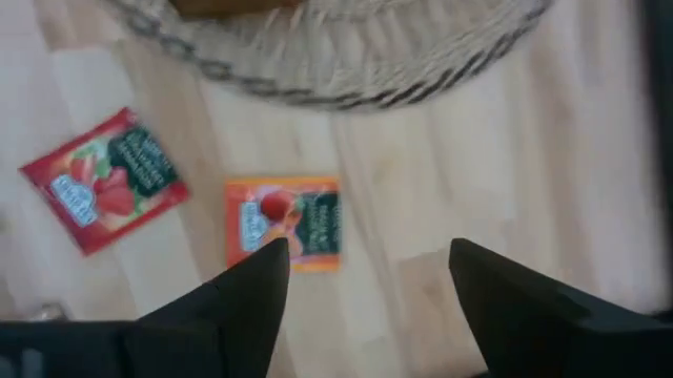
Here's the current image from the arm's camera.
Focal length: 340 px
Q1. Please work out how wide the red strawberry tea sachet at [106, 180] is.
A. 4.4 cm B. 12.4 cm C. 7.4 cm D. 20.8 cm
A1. C.

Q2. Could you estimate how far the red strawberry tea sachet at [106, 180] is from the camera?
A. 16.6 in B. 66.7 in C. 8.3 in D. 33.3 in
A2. C.

